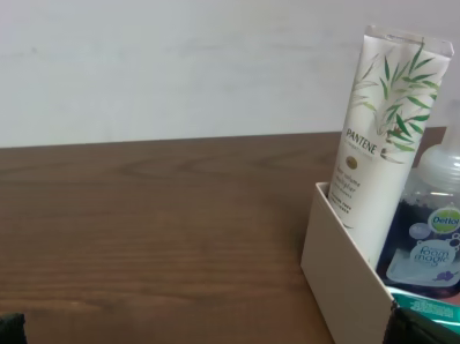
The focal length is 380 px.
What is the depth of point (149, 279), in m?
0.345
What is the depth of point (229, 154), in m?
0.572
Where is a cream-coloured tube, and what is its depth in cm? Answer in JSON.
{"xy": [402, 61], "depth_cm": 22.0}
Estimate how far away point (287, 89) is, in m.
0.597
